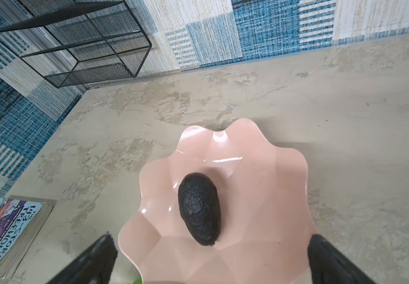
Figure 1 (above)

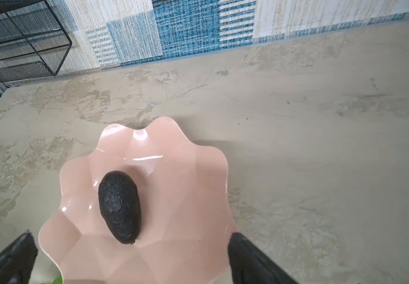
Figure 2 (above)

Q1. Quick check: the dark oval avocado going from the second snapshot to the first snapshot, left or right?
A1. right

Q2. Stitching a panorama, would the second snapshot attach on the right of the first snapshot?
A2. yes

